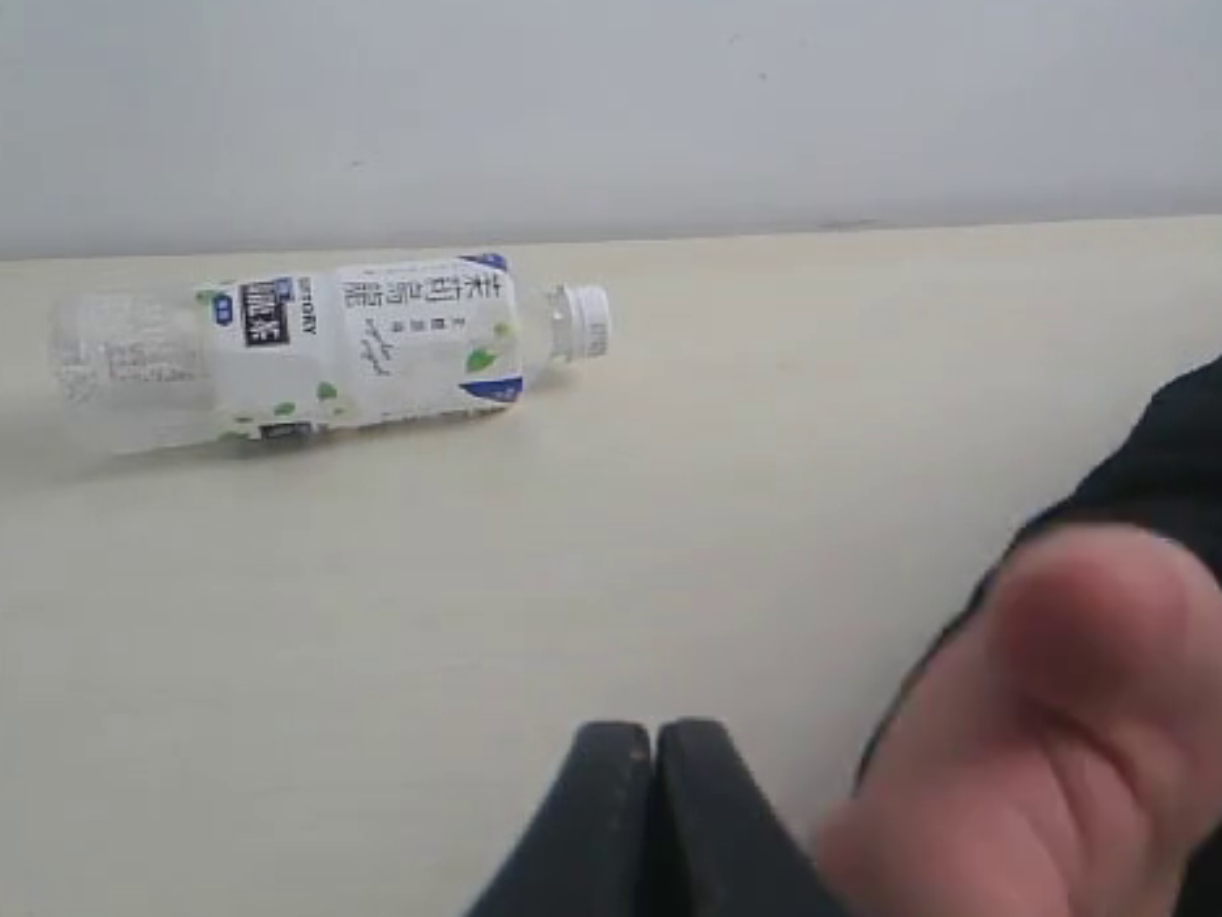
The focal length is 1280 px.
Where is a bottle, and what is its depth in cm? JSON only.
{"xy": [351, 348], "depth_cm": 49.2}
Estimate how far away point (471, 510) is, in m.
0.481
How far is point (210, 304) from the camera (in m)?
0.486
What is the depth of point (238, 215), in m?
0.684
